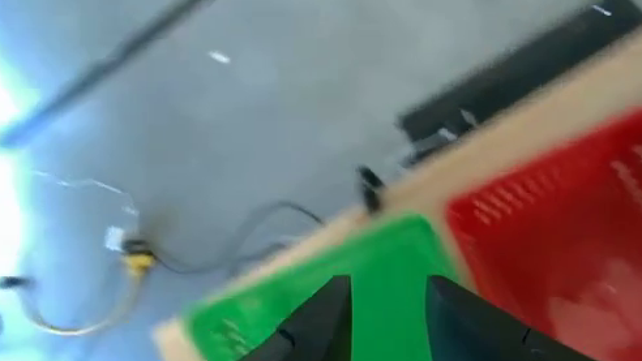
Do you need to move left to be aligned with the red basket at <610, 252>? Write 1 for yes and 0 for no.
0
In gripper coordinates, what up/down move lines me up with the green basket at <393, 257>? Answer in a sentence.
Shift 6.4 cm down.
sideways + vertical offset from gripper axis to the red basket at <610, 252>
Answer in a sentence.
It's 14.1 cm right and 4.7 cm down.
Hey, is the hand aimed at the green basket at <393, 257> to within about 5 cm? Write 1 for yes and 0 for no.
0
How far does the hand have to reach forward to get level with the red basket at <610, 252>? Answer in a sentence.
The red basket at <610, 252> is 13.4 cm ahead.
